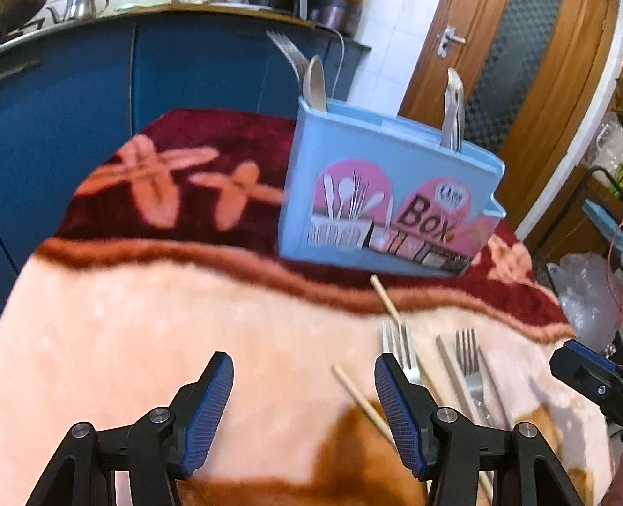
As seen in the photo, which lies farther from the camera: the spot at pixel (481, 108) or the spot at pixel (544, 290)?
A) the spot at pixel (544, 290)
B) the spot at pixel (481, 108)

B)

Could you estimate how far the spot at pixel (212, 177) is from the camera?
A) 232.8 cm
B) 55.0 cm
C) 113.2 cm
D) 26.7 cm

D)

How much depth separates the spot at pixel (127, 106) from the spot at pixel (278, 59)?
A) 33.0 cm
B) 19.4 cm
C) 11.4 cm
D) 56.0 cm

A)

Depth of the spot at pixel (238, 89) from the viewer?
A) 11.8 cm
B) 21.9 cm
C) 40.6 cm
D) 75.5 cm

D)

The spot at pixel (154, 246) — depth?
A) 18.6 cm
B) 12.9 cm

A)

